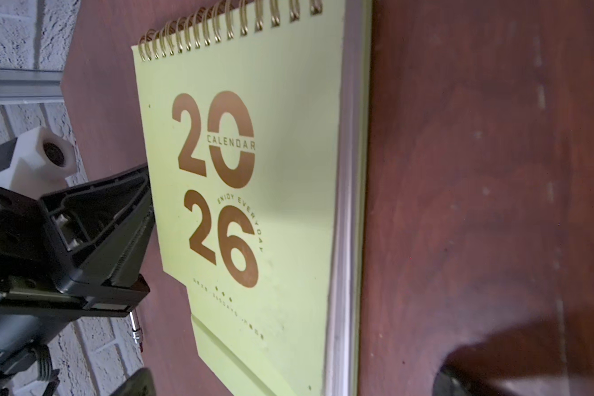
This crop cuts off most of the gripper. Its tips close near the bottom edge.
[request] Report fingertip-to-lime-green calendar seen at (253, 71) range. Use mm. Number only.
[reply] 100
